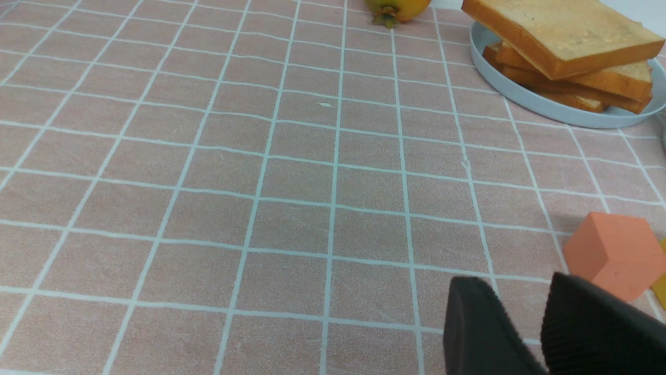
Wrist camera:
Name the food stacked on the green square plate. Sliced bread, but the plate is round and light blue.
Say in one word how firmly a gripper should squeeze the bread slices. Gently
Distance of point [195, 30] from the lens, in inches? Around 16.2in.
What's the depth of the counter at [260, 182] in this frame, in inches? Around 11.6in.
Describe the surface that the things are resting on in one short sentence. They are on a brownish tiled surface with pale grid lines.
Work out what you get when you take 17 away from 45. It's 28.
